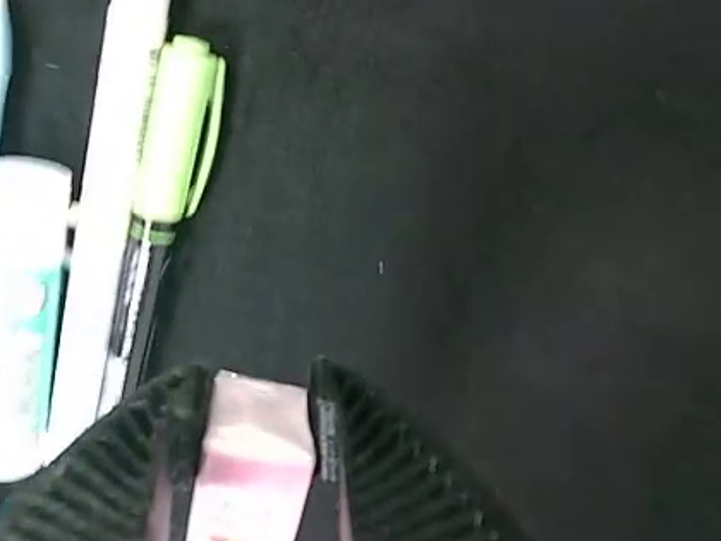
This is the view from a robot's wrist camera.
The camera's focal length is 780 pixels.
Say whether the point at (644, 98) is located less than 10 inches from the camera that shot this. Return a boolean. True
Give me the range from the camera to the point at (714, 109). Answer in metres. 0.189 metres.
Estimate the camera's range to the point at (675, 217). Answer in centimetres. 19.8 centimetres.
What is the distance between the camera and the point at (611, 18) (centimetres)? 18.1 centimetres.
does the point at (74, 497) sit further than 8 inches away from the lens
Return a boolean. False
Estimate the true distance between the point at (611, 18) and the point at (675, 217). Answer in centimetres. 5.1 centimetres.
